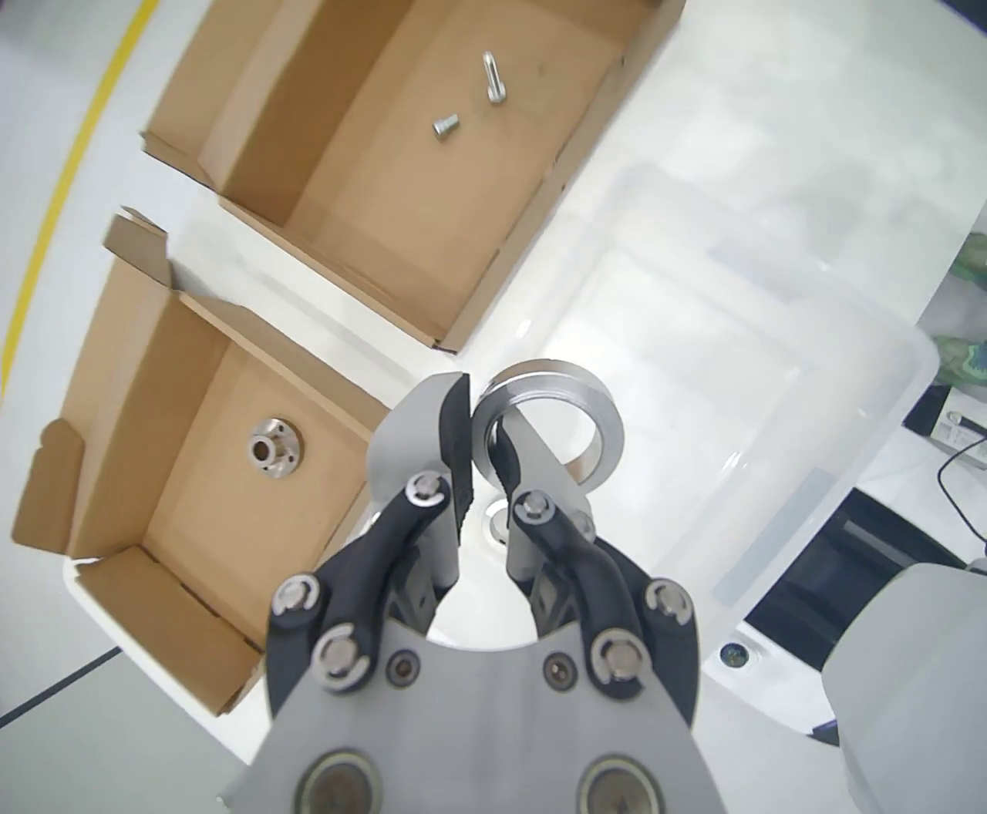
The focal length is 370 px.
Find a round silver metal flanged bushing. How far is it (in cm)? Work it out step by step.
Pixel: (275, 445)
Edges: (256, 467), (294, 429)
Apparent span = sqrt((294 - 256)**2 + (467 - 429)**2) = 54 px
Real span ~ 4.8 cm
Distance = focal length * real span / apparent span = 370 * 4.8 / 54 = 32.9 cm
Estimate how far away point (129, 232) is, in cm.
33.6
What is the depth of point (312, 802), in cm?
4.4
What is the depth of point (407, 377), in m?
0.32
